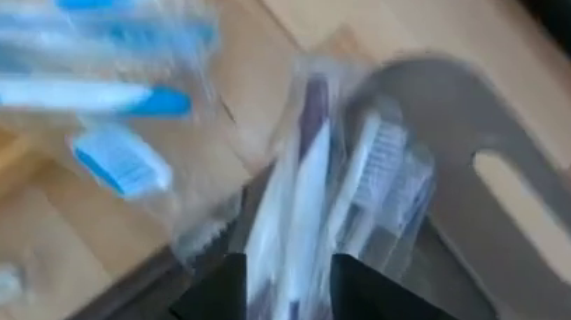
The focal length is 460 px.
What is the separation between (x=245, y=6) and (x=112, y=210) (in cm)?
11.1

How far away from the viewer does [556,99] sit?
0.225 m

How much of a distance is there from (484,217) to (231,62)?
135 millimetres

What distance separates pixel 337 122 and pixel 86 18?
2.97 inches

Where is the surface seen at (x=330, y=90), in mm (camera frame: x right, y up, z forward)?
(12, 18, 124)

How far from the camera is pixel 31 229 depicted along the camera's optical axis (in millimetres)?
189

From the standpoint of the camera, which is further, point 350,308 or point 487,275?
point 487,275

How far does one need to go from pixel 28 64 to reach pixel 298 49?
118 mm

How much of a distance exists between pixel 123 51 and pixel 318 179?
0.065 m

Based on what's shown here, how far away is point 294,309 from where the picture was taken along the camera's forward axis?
0.128 metres

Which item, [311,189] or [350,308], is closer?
[350,308]

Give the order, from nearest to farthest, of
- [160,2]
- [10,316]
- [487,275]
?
1. [160,2]
2. [10,316]
3. [487,275]

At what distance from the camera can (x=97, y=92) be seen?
0.127 m

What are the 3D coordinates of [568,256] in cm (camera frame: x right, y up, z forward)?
(12.9, -4.4, 21.5)

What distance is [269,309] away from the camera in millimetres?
133

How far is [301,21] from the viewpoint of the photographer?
0.709 ft

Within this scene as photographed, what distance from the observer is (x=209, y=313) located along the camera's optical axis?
0.071 meters

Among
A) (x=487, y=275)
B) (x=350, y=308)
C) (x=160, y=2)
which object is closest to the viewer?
(x=350, y=308)

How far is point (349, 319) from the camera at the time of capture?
8.9 centimetres

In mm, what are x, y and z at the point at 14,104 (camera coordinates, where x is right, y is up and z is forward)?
(-82, 17, 132)

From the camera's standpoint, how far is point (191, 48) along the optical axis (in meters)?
0.126

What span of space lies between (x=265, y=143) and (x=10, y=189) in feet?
0.366

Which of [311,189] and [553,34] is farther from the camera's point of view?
[553,34]
